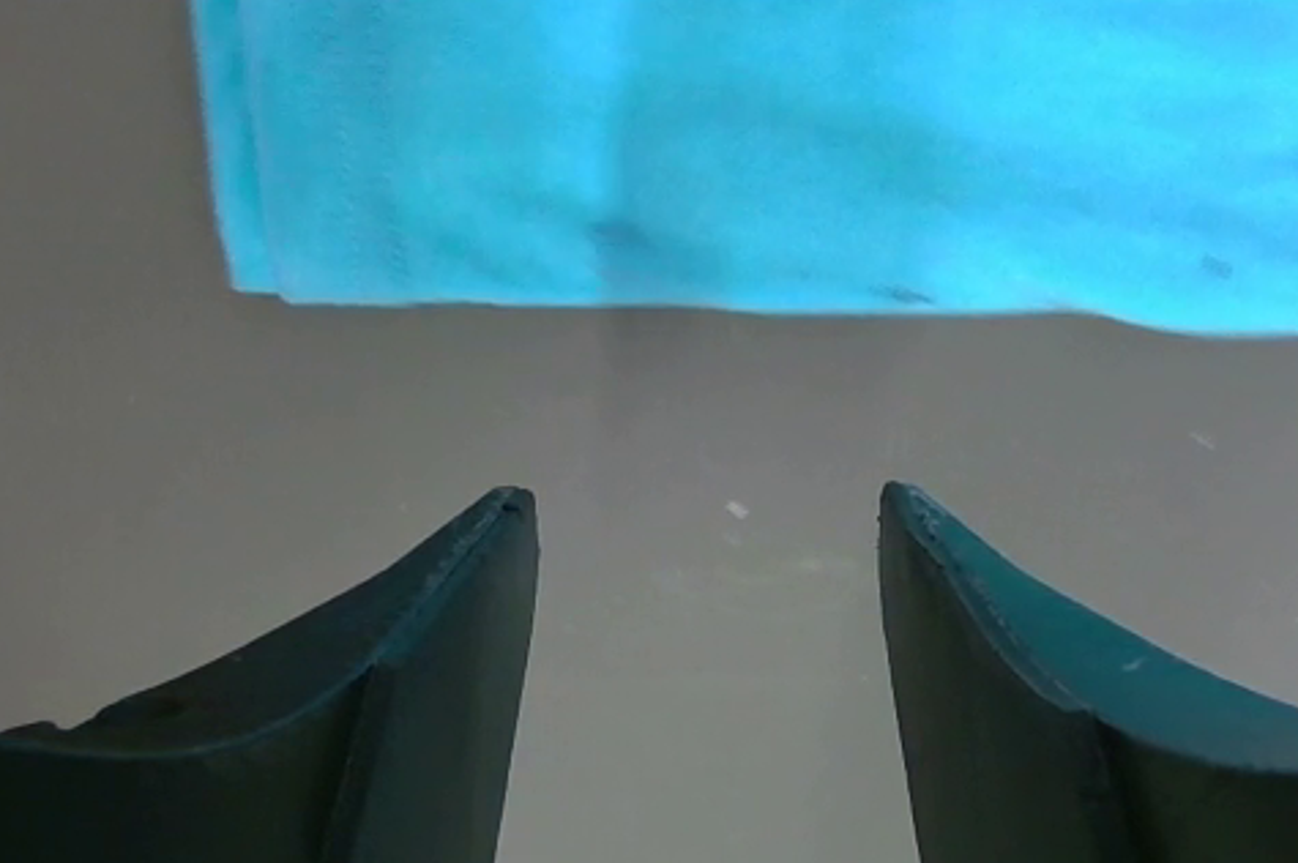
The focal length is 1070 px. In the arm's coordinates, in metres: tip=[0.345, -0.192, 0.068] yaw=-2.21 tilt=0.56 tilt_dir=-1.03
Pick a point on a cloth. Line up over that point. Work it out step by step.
Cloth: pixel (1149, 20)
Going straight down, the gripper lands at: (643, 387)
Error right in the image ≈ 0.088 m
Error up in the image ≈ 0.063 m
Image right, in the arm's axes = (cos(yaw), sin(yaw)) = (cos(-2.21), sin(-2.21)) = (-0.597, -0.803)
Image up, in the arm's axes = (-sin(yaw), cos(yaw)) = (0.803, -0.597)
Move = error right * image right + error up * image up = 0.088 * (-0.597, -0.803) + 0.063 * (0.803, -0.597) = (-0.002, -0.108) m
Goal = tip + move = (0.345, -0.192) + (-0.002, -0.108) = (0.343, -0.300) m
Length of the move = sqrt((-0.002)^2 + (-0.108)^2) = 0.108 m
Lined up to begin with (within 0.02 m)? 0.108 >= 0.02, so no
